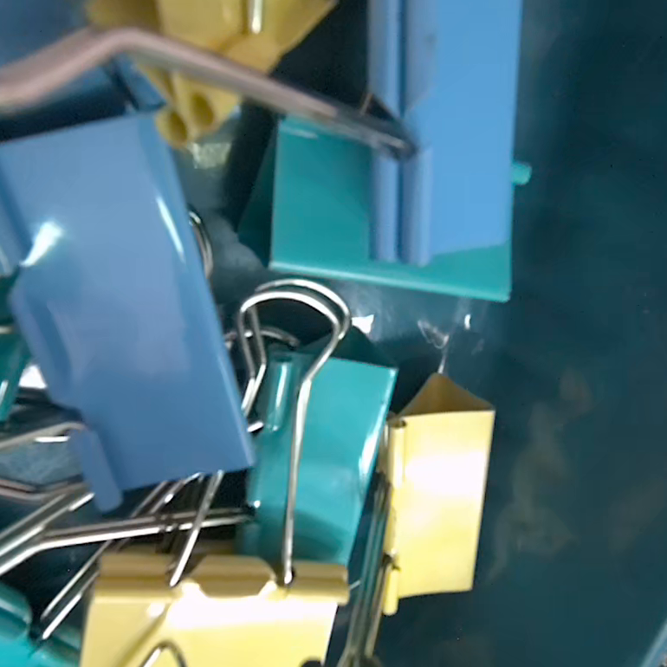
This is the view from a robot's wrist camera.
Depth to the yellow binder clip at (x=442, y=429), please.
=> Roughly 12.8 cm
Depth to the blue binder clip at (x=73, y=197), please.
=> Roughly 7.4 cm
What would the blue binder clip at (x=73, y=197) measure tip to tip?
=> Roughly 5.0 cm
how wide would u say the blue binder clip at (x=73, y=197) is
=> Roughly 2.5 cm
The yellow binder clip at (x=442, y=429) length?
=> Roughly 5.1 cm
